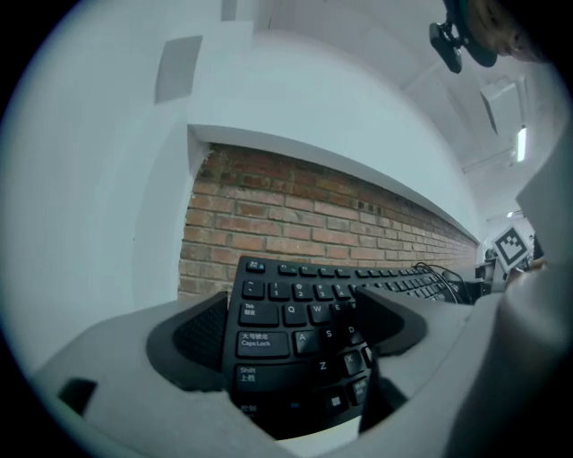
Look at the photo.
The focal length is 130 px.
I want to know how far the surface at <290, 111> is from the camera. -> 382 mm
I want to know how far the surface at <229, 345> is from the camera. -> 61 mm
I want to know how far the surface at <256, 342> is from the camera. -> 65 mm
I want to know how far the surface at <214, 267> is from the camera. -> 413 mm
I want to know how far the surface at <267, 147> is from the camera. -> 441 mm
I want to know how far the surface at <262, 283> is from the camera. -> 96 mm
